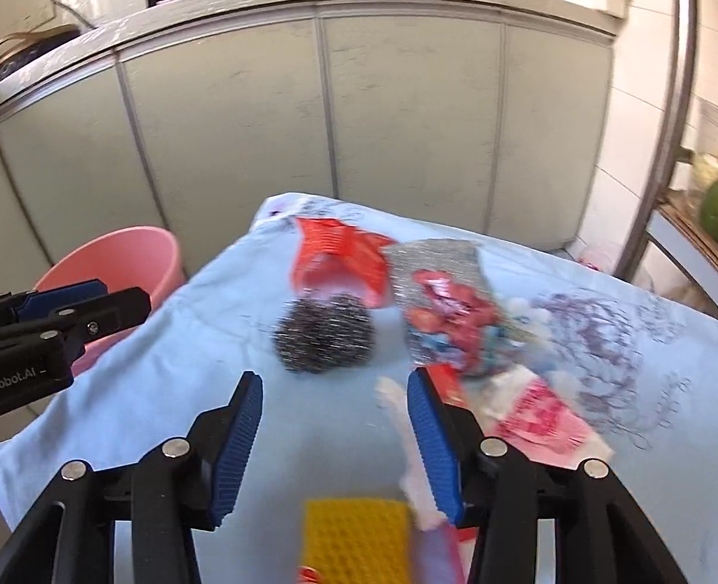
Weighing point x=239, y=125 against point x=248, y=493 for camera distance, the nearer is point x=248, y=493.
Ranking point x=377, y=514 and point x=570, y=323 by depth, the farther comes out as point x=570, y=323.
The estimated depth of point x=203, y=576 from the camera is 142 millimetres.
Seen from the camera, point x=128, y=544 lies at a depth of 146 millimetres.
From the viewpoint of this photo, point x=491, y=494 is 65 millimetres away.
